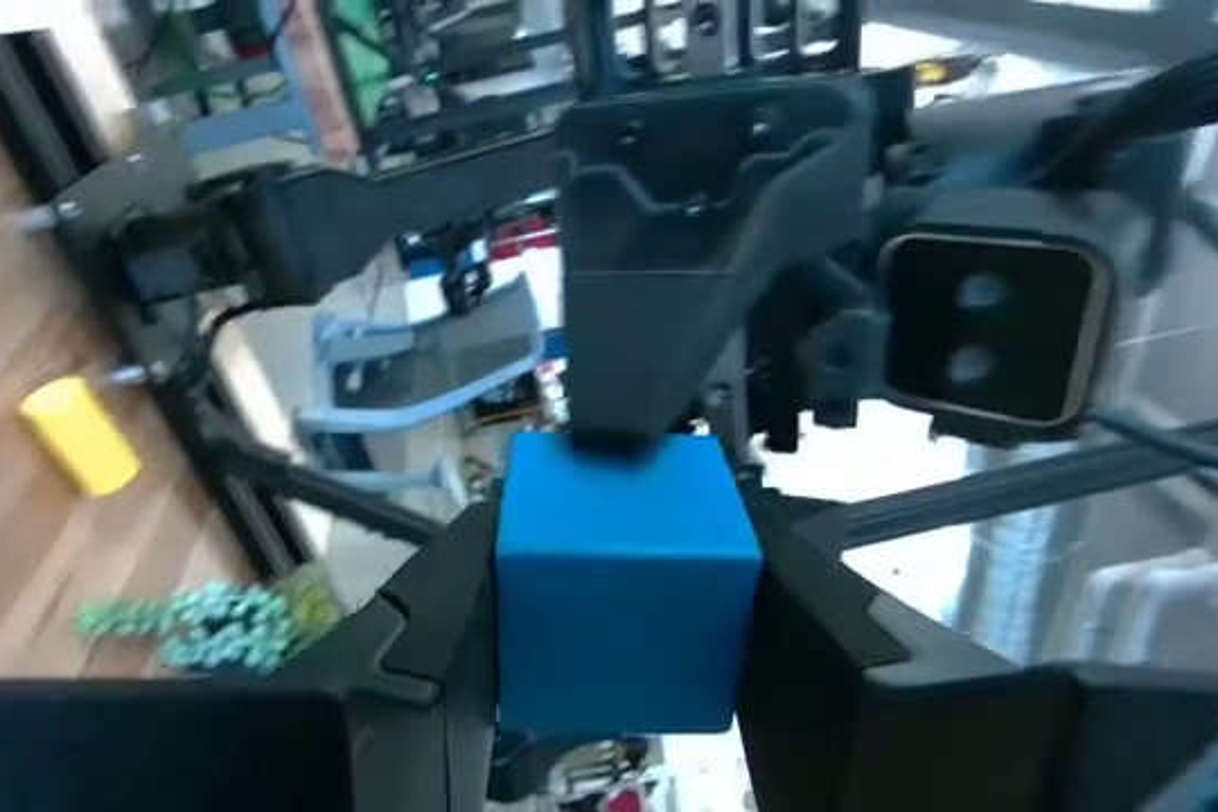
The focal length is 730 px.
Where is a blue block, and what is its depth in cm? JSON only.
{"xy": [630, 560], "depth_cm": 8.6}
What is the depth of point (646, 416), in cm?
10.5
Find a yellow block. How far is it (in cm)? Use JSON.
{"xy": [68, 418], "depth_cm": 38.7}
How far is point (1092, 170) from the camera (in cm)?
18.9
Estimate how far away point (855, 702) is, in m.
0.064
